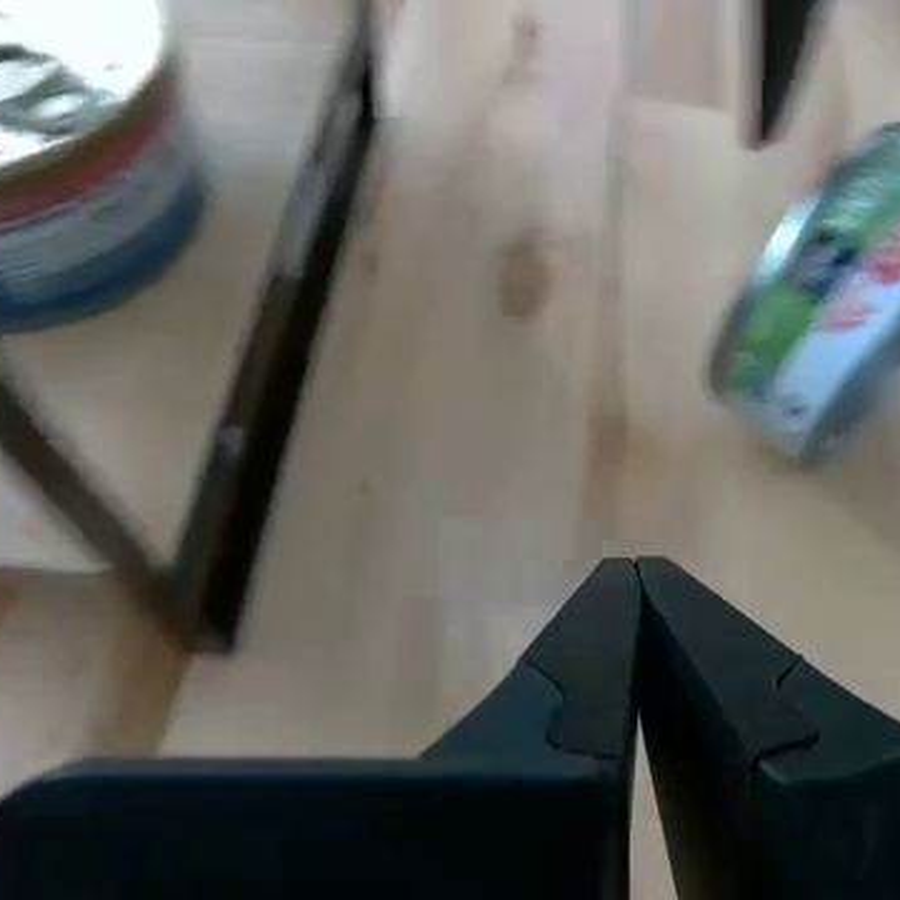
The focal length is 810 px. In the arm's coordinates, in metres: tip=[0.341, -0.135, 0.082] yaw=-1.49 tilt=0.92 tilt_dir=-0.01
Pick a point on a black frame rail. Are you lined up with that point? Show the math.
Black frame rail: pixel (188, 586)
Spot straight below the gripper: (570, 751)
Gap right in the picture ~ -0.083 m
Gap up in the picture ~ 0.025 m
Picture right, in the arm's axes = (cos(yaw), sin(yaw)) = (cos(-1.49), sin(-1.49)) = (0.081, -0.997)
Picture up, in the arm's axes = (-sin(yaw), cos(yaw)) = (0.997, 0.081)
Move = gap right * picture right + gap up * picture up = -0.083 * (0.081, -0.997) + 0.025 * (0.997, 0.081) = (0.018, 0.085) m
New position = tip + move = (0.341, -0.135) + (0.018, 0.085) = (0.359, -0.050) m
Distance to move = sqrt(0.018**2 + 0.085**2) = 0.087 m
Lined up (within 0.02 m)? 0.087 >= 0.02, so no
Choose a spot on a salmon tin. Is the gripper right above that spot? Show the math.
Salmon tin: pixel (876, 251)
Spot straight below the gripper: (570, 751)
Gap right in the picture ~ 0.060 m
Gap up in the picture ~ 0.090 m
Picture right, in the arm's axes = (cos(yaw), sin(yaw)) = (cos(-1.49), sin(-1.49)) = (0.081, -0.997)
Picture up, in the arm's axes = (-sin(yaw), cos(yaw)) = (0.997, 0.081)
Move = gap right * picture right + gap up * picture up = 0.060 * (0.081, -0.997) + 0.090 * (0.997, 0.081) = (0.095, -0.053) m
New position = tip + move = (0.341, -0.135) + (0.095, -0.053) = (0.436, -0.188) m
Distance to move = sqrt(0.095**2 + (-0.053)**2) = 0.109 m
Lined up (within 0.02 m)? 0.109 >= 0.02, so no
